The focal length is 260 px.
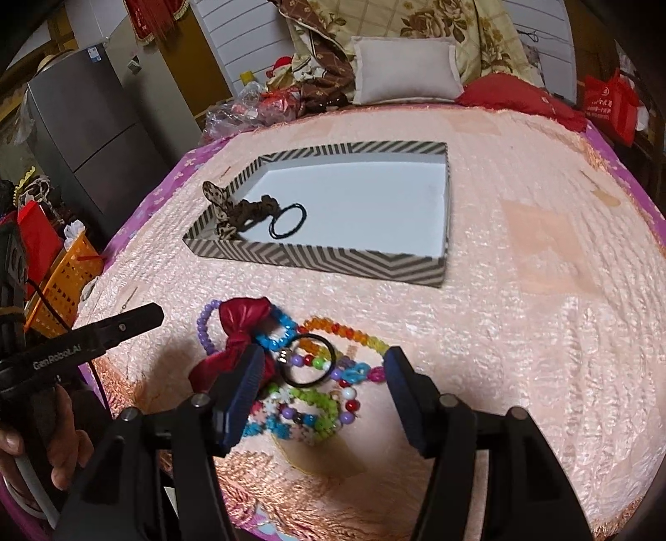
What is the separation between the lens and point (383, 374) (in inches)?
6.55

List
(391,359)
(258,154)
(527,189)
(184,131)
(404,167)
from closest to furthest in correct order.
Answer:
(391,359) < (527,189) < (404,167) < (258,154) < (184,131)

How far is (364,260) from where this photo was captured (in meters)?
0.207

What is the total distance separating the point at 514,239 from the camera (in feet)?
0.662

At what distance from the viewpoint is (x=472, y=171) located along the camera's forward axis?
11.23 inches

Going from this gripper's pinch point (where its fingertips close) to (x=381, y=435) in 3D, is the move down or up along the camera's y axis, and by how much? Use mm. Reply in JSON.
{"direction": "down", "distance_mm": 64}

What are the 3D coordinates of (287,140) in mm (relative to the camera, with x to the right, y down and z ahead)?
(-85, -355, 553)

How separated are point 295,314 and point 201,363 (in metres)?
0.094

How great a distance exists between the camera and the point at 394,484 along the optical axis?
121 millimetres

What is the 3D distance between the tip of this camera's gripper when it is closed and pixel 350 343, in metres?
0.071

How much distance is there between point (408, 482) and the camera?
0.119 meters

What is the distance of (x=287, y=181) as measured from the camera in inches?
15.36

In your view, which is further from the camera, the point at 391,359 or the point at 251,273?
the point at 251,273

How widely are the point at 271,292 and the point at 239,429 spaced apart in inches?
7.28

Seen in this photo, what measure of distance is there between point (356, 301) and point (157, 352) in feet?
0.773

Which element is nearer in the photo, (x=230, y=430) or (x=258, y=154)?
(x=230, y=430)

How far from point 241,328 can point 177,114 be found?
1.724m

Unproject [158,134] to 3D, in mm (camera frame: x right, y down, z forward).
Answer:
(-1165, -1071, 1307)

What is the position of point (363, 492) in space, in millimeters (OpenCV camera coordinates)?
(27, 135, 122)

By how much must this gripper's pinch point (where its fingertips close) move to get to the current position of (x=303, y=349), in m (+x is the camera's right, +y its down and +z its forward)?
(-0.016, 0.017, 0.074)

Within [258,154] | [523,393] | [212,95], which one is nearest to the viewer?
[523,393]

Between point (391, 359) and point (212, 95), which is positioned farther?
point (212, 95)

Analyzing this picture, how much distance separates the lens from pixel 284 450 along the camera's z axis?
6.10 inches

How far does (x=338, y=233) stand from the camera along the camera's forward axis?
0.275 m

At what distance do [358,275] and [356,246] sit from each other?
0.039 m

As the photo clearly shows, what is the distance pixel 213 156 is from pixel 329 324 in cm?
70.4

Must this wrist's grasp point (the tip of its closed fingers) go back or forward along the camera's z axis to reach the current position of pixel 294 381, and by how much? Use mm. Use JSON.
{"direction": "forward", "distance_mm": 59}
